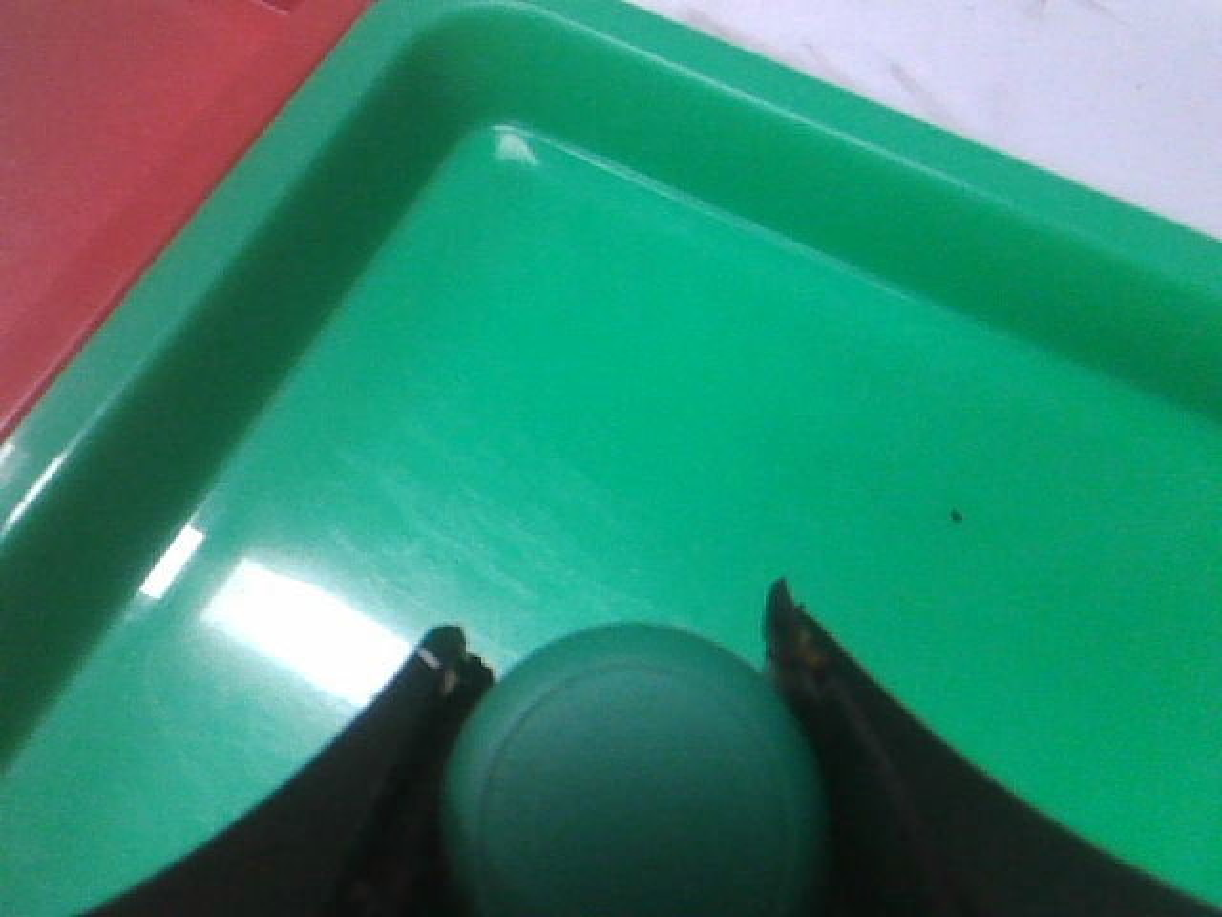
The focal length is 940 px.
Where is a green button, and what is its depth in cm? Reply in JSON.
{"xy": [634, 774], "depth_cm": 9.0}
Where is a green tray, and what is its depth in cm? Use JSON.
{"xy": [579, 316], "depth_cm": 22.4}
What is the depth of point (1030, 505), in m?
0.21
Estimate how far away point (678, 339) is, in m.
0.22
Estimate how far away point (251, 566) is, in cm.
19.8
